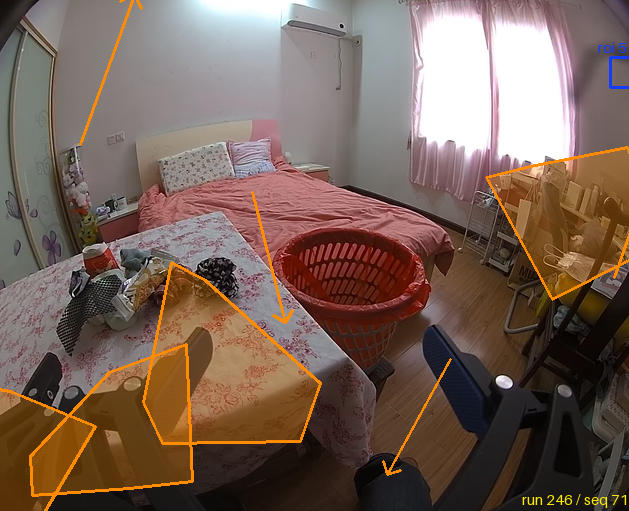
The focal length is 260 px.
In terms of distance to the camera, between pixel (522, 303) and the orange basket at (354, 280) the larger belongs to pixel (522, 303).
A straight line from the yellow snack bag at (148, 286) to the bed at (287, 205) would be 4 feet long.
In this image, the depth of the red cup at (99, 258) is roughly 1 foot.
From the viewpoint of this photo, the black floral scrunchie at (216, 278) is 1 foot away.
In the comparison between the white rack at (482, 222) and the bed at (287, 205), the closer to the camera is the bed.
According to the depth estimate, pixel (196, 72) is 6 feet from the camera.
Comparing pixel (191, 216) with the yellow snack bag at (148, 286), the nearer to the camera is the yellow snack bag at (148, 286).
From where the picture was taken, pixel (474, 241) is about 7 feet away.
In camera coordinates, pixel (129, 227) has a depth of 6 feet.
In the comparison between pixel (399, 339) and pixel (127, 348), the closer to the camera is pixel (127, 348).
